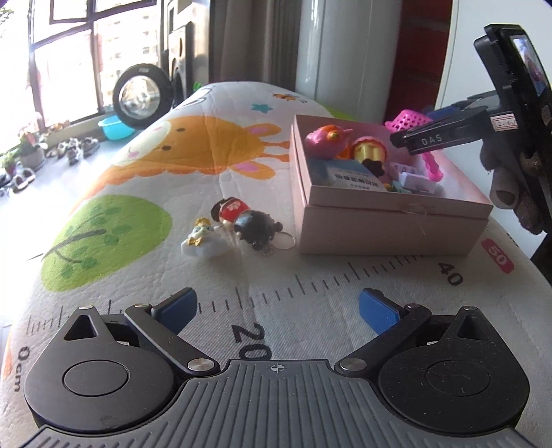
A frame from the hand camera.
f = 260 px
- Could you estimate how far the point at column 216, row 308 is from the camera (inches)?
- About 7.0 inches from the camera.
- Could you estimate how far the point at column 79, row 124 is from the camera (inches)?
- About 67.3 inches from the camera.
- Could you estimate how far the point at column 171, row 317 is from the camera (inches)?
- About 4.1 inches from the camera.
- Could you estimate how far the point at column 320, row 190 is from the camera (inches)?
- About 7.4 inches from the camera.
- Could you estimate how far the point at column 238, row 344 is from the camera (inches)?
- About 6.2 inches from the camera.
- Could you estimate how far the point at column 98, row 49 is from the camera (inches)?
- About 59.4 inches from the camera.
